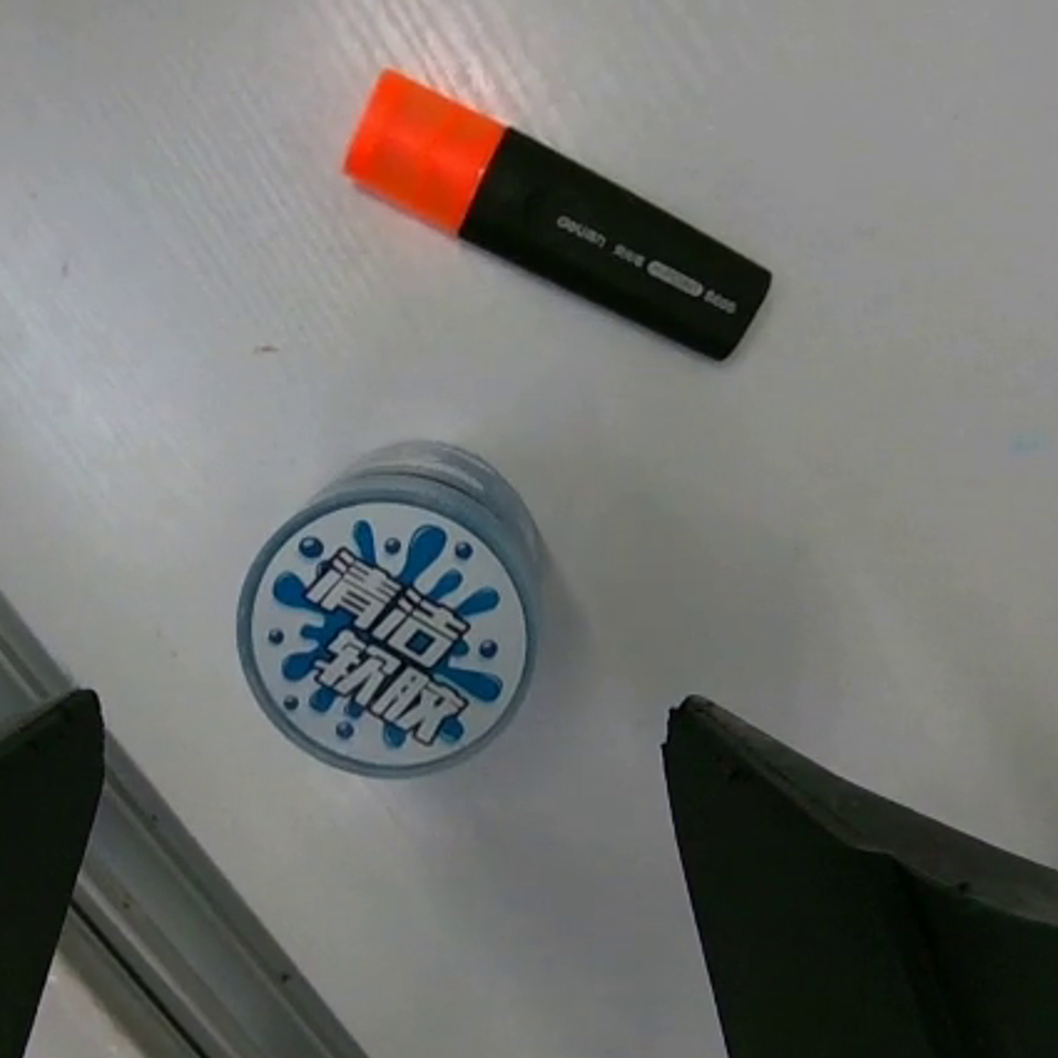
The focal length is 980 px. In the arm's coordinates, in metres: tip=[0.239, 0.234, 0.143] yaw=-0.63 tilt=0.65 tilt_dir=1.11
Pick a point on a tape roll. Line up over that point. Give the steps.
Tape roll: pixel (392, 623)
Spot straight below the gripper: (423, 622)
Gap right in the image ≈ -0.007 m
Gap up in the image ≈ 0.000 m
Image right, in the arm's axes = (cos(yaw), sin(yaw)) = (cos(-0.63), sin(-0.63)) = (0.808, -0.589)
Image up, in the arm's axes = (-sin(yaw), cos(yaw)) = (0.589, 0.808)
Move = gap right × image right + gap up × image up = -0.007 × (0.808, -0.589) + 0.000 × (0.589, 0.808) = (-0.006, 0.004) m
Goal = tip + move = (0.239, 0.234) + (-0.006, 0.004) = (0.233, 0.238) m
Length of the move = √((-0.006)² + 0.004²) = 0.007 m
Lined up before moving (within 0.02 m)? 0.007 < 0.02, so yes
